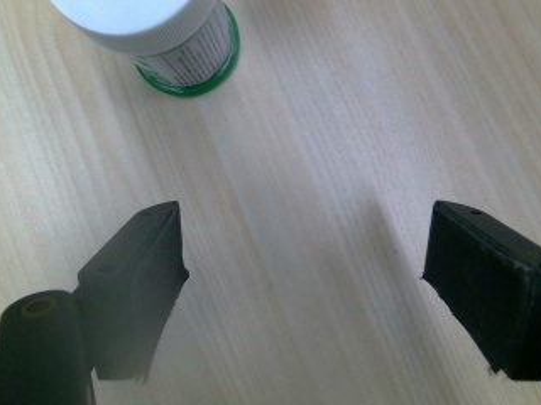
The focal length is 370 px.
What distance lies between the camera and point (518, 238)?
2.96 inches

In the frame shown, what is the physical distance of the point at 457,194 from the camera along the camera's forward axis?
0.437 feet

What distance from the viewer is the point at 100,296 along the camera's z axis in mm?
65

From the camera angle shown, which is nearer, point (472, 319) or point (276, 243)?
point (472, 319)

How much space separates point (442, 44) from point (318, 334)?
115mm

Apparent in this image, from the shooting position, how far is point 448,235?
0.09 meters

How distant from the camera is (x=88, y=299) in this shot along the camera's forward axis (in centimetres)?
6.5

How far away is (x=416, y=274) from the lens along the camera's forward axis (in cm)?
13.5

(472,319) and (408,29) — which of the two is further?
(408,29)

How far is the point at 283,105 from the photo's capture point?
13.5 centimetres

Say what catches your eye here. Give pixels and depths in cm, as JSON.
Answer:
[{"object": "bottle", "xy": [159, 39], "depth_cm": 8.3}]

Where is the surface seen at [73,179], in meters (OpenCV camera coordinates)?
(-0.075, -0.009, 0.140)

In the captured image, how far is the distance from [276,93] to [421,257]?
0.264 feet

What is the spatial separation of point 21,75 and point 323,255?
0.13 metres

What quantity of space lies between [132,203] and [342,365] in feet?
0.33

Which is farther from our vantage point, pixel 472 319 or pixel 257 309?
pixel 257 309

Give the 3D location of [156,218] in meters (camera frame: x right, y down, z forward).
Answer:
(-0.027, 0.004, 0.088)

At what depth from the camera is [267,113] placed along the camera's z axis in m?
0.14
